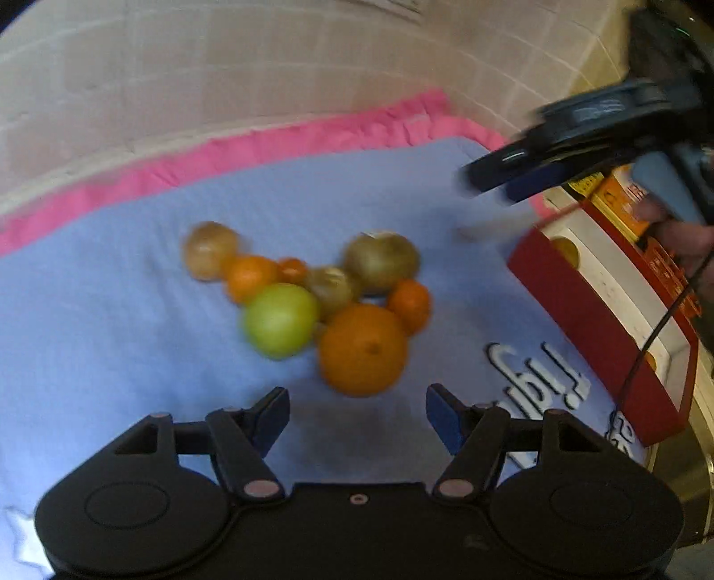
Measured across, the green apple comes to 4.9 centimetres.
